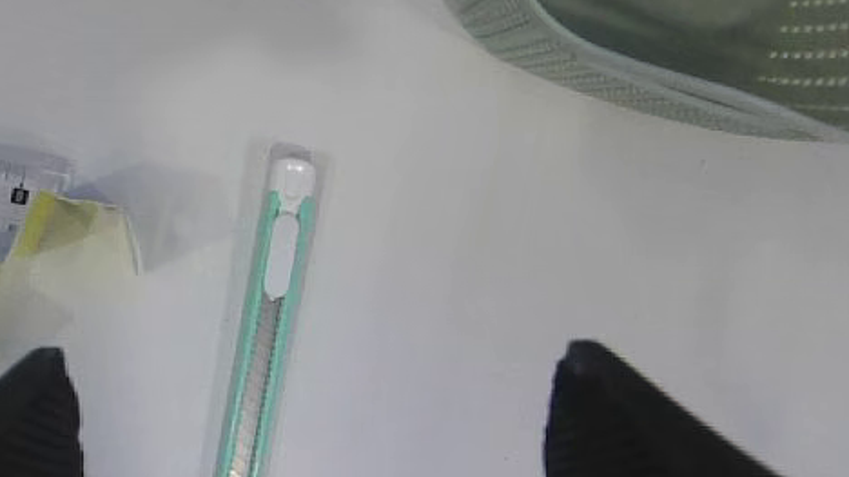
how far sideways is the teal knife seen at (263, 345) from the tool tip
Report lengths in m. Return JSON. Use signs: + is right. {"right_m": -0.013}
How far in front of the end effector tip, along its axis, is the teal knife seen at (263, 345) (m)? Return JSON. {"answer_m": 0.157}
